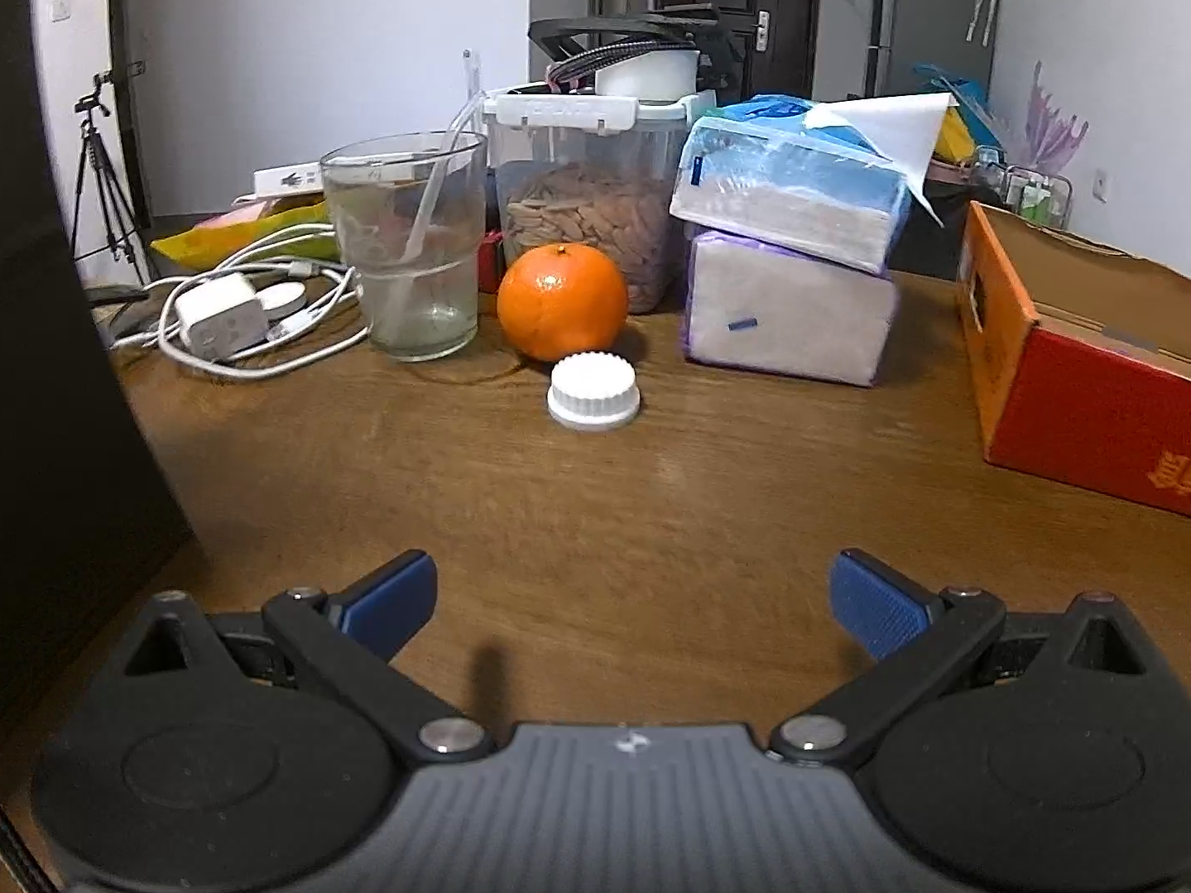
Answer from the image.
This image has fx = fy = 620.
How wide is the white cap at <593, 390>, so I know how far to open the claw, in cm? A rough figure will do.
Approx. 4 cm.
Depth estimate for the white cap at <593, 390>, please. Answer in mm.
Approx. 264 mm.
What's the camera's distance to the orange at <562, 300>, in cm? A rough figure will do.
Approx. 28 cm.
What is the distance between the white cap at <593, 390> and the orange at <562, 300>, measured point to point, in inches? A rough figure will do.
Approx. 2 in.
